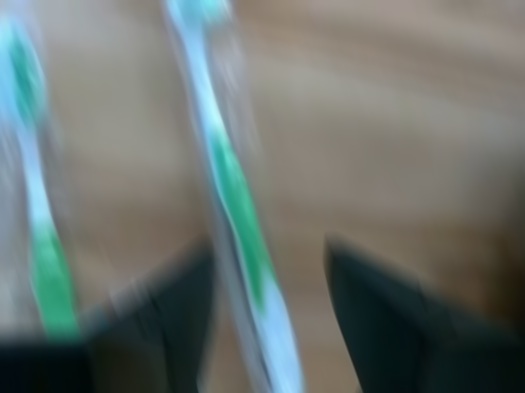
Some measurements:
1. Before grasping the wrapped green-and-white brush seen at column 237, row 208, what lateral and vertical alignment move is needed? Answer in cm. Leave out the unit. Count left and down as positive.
1.3, -0.9
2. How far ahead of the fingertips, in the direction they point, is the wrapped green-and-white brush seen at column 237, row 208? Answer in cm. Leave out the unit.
1.9
